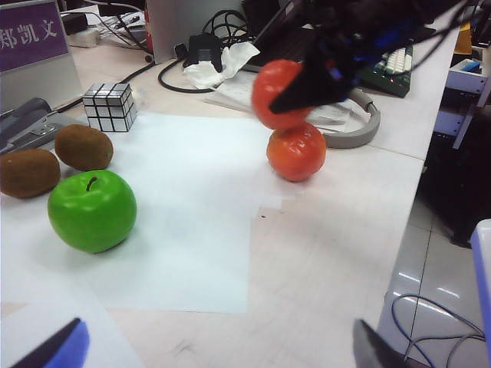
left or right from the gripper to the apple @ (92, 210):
Left
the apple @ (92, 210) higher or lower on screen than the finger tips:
Higher
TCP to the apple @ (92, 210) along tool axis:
20.4 centimetres
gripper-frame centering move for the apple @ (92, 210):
14.0 centimetres to the left, 9.8 centimetres down
